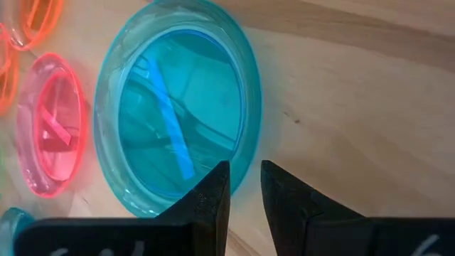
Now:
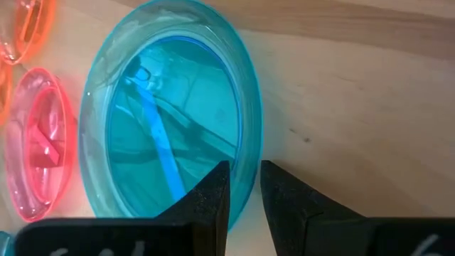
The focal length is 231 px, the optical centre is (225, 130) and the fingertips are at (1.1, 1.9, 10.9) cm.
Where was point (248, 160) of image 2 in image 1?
[247, 138]
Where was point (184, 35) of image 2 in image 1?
[195, 29]
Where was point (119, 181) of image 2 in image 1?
[132, 160]
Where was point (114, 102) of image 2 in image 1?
[126, 86]
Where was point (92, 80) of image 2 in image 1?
[108, 65]
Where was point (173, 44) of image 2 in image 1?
[184, 36]
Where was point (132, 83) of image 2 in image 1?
[144, 70]
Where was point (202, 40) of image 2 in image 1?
[211, 35]
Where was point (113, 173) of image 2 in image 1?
[125, 151]
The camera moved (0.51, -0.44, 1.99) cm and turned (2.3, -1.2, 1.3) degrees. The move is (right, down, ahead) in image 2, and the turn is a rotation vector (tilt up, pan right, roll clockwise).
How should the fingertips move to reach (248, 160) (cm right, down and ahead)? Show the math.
Same point in image 1: (247, 138)
Lens distortion: small
With the camera's turn undone = (247, 138) rotated by (-2.3, 1.2, -1.3) degrees = (252, 147)
Shift in y = 147 - 160 = -13 px
Pixels from centre = 147 - 130 = 17 px
Depth = (focal length * move down - pixels from centre * move ahead) / shift = (231 * (-0.44) - 17 * 1.99) / (-13) = (-101.64 - 33.83) / (-13) = -135.47 / (-13) = 10.4 cm
Right of the camera = (x - centre x) * depth / focal length = (248 - 225) * 10.4 / 231 = 1.0 cm
Down from the camera = (y - centre y) * depth / focal length = (160 - 130) * 10.4 / 231 = 1.4 cm
From the fingertips = (right, down, depth) - fingertips = (1.0, 1.4, 10.4) - (1.1, 1.9, 10.9) = (-0.1, -0.5, -0.5) cm
Between the fingers? yes
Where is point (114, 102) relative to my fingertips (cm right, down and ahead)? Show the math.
Same point in image 1: (126, 86)
Lens distortion: small
With the camera's turn undone = (126, 86) rotated by (-2.3, 1.2, -1.3) degrees = (131, 98)
Shift in x = 131 - 114 = 17 px
Pixels from centre = 131 - 225 = -94 px
Depth = (focal length * move right - pixels from centre * move ahead) / shift = (231 * 0.51 - (-94) * 1.99) / 17 = (117.81 - (-187.06)) / 17 = 304.87 / 17 = 17.9 cm
Right of the camera = (x - centre x) * depth / focal length = (114 - 225) * 17.9 / 231 = -8.6 cm
Down from the camera = (y - centre y) * depth / focal length = (102 - 130) * 17.9 / 231 = -2.2 cm
From the fingertips = (right, down, depth) - fingertips = (-8.6, -2.2, 17.9) - (1.1, 1.9, 10.9) = (-9.7, -4.1, 7.0) cm
Between the fingers? no
